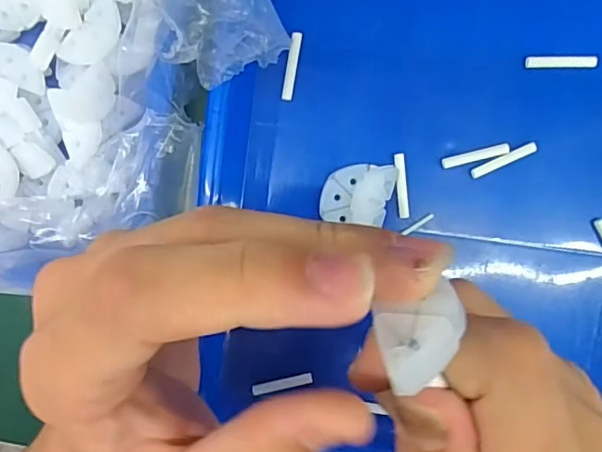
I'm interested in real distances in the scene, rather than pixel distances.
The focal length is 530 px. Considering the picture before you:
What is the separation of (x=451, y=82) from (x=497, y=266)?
99 millimetres

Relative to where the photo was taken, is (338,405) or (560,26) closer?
(338,405)

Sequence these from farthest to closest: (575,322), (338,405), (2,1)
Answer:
(575,322) > (2,1) > (338,405)

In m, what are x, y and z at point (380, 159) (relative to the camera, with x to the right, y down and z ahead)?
(0.042, -0.035, 0.283)

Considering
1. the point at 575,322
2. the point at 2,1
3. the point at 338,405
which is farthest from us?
the point at 575,322

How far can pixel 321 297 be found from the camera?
0.09 m

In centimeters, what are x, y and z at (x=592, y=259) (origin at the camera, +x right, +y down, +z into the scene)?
(15.3, 1.8, 28.6)

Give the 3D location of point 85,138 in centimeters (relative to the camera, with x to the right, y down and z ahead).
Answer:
(-10.7, -4.4, 25.8)

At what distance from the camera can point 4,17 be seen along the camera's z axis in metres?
0.26

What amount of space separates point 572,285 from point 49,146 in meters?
0.28

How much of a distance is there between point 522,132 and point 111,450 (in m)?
0.24

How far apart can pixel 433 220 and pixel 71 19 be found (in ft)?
0.68

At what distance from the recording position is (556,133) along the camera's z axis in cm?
28.1

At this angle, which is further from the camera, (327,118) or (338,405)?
(327,118)

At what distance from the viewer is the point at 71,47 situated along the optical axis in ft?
0.84

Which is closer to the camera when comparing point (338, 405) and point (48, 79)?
point (338, 405)

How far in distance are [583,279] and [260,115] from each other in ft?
0.63

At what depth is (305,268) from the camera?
0.09m

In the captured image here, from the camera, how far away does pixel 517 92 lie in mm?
280

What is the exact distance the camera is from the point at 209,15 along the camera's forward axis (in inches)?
7.51

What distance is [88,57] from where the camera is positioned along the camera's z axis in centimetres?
25.8

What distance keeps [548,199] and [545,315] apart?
0.202 ft

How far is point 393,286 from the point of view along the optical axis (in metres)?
0.12
